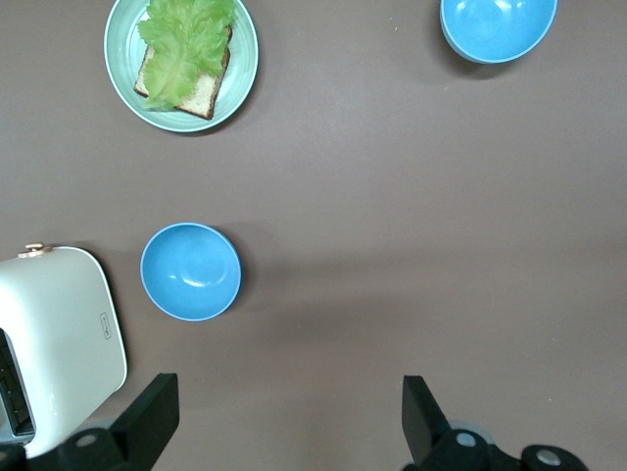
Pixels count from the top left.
Relative to the camera, the point at <115, 52> sits at a depth of 18.9 in.
Relative to the camera, the point at <237, 455> sits at a depth of 24.1 in.
Relative to the camera, the point at <111, 101> sits at a depth of 20.2 in.
